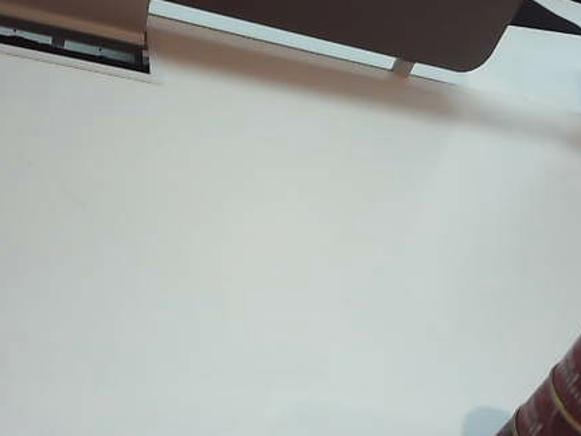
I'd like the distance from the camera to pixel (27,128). 43.3 centimeters
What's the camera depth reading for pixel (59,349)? 29.9 centimeters
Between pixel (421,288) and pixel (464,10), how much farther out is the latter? 27.9 centimeters
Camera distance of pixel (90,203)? 39.1 centimeters
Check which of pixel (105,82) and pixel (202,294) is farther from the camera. pixel (105,82)
